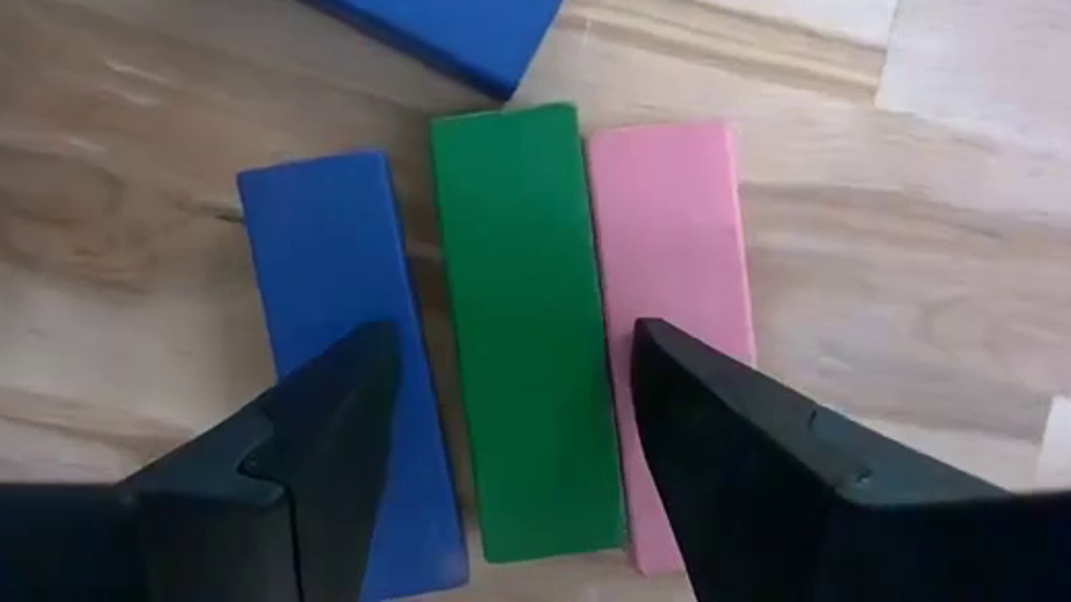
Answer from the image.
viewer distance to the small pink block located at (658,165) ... 0.109 metres.
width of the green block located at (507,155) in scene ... 0.023 metres.
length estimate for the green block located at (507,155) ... 0.071 metres.
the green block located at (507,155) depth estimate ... 0.103 metres.
